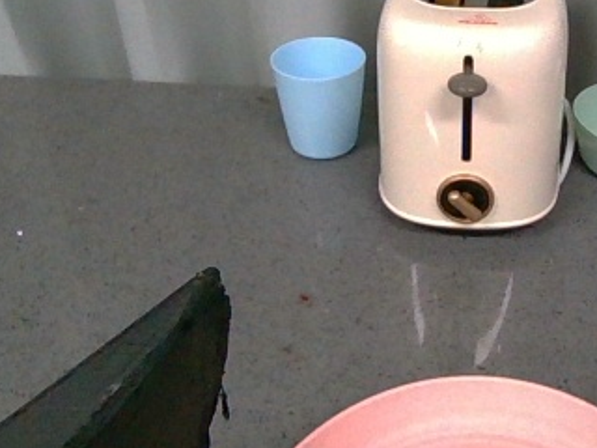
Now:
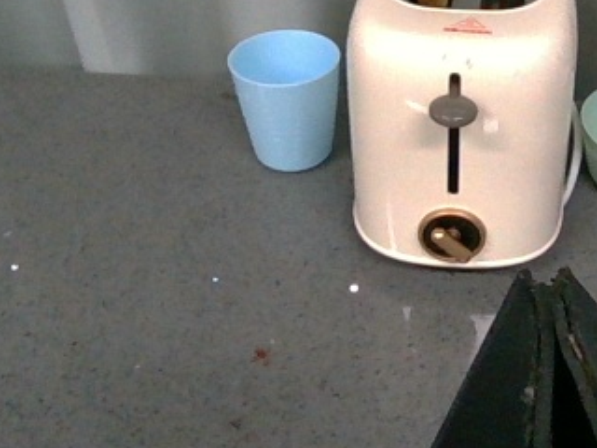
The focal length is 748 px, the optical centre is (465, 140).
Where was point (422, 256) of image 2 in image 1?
[440, 219]
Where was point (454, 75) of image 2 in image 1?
[467, 57]
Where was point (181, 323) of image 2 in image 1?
[236, 275]
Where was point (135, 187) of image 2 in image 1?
[187, 172]
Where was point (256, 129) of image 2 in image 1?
[292, 121]
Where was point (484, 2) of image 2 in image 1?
[490, 4]
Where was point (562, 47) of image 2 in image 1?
[556, 36]
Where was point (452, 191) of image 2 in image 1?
[466, 158]
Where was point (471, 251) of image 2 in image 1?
[481, 212]
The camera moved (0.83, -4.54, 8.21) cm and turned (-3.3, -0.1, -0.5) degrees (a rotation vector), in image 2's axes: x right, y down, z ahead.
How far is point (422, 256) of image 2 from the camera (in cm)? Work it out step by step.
Match in image 1: (440, 219)
Lens distortion: small
Without the rotation = (440, 219) rotated by (3.3, 0.1, 0.5) degrees = (441, 175)
Disparity in y = 175 − 256 = -81 px
Pixels from centre = 175 − 140 = 35 px
Depth = (focal length × move down − pixels from centre × move ahead) / disparity = (748 × (-4.54) − 35 × 8.21) / (-81) = (-3395.92 − 287.35) / (-81) = -3683.27 / (-81) = 45.5 cm
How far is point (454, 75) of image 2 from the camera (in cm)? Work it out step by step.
Match in image 1: (467, 57)
Lens distortion: small
Without the rotation = (467, 57) rotated by (3.3, 0.1, 0.5) degrees = (469, 13)
Disparity in y = 13 − 75 = -62 px
Pixels from centre = 13 − 140 = -127 px
Depth = (focal length × move down − pixels from centre × move ahead) / disparity = (748 × (-4.54) − (-127) × 8.21) / (-62) = (-3395.92 − (-1042.67)) / (-62) = -2353.25 / (-62) = 38.0 cm
